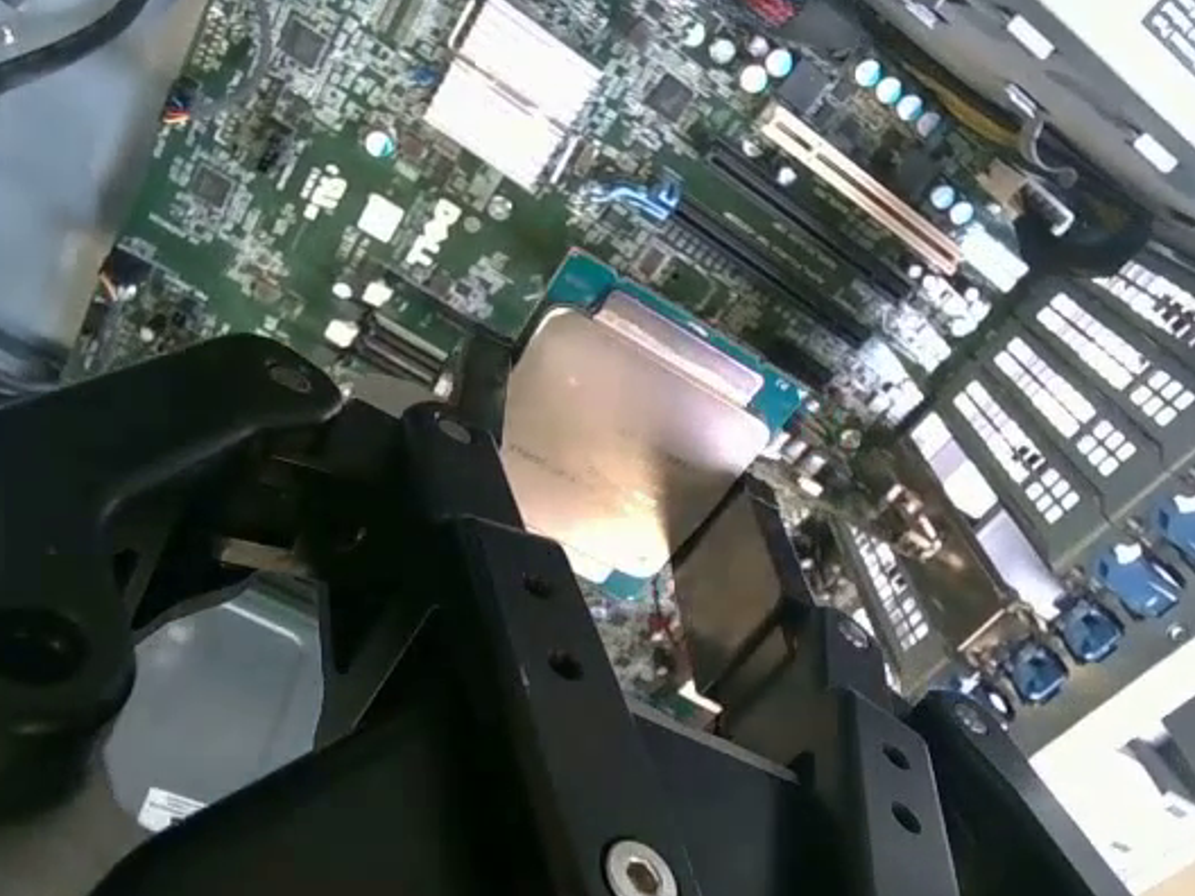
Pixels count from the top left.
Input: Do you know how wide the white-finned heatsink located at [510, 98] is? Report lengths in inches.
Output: The white-finned heatsink located at [510, 98] is approximately 1.6 in in width.
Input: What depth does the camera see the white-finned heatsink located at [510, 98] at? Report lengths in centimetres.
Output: The camera sees the white-finned heatsink located at [510, 98] at a depth of 28.6 cm.
